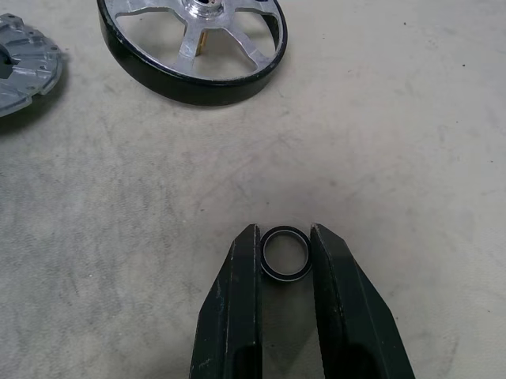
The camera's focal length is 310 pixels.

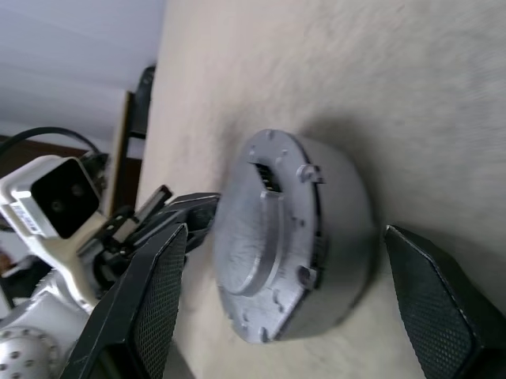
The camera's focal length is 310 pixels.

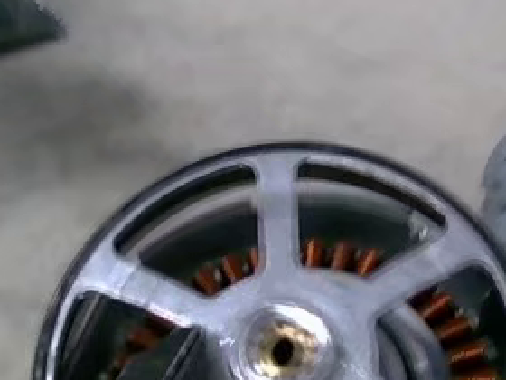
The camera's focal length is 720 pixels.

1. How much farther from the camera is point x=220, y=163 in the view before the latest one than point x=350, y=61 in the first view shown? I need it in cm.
10.1 cm
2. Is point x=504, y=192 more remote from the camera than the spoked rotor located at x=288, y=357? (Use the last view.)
Yes
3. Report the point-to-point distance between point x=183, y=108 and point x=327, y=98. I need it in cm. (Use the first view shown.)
Approx. 6.4 cm
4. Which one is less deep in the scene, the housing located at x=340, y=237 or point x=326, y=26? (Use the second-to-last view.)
The housing located at x=340, y=237
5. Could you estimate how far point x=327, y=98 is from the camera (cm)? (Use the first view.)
Approx. 14.1 cm
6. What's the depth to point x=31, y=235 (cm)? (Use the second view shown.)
Approx. 18.3 cm
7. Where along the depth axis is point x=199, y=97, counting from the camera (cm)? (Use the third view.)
Approx. 22.2 cm
